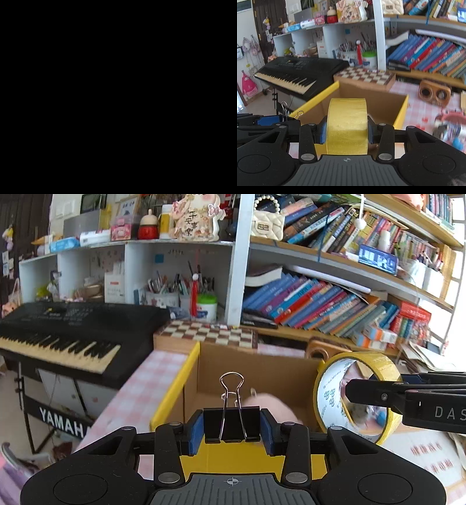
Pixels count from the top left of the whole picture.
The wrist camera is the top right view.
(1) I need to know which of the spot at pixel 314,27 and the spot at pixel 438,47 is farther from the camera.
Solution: the spot at pixel 314,27
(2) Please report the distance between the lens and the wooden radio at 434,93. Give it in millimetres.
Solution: 432 mm
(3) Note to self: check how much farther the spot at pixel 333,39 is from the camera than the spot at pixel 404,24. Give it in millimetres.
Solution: 190 mm
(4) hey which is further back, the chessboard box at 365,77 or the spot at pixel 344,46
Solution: the spot at pixel 344,46
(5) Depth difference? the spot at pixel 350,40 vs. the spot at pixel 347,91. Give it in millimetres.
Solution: 540 mm
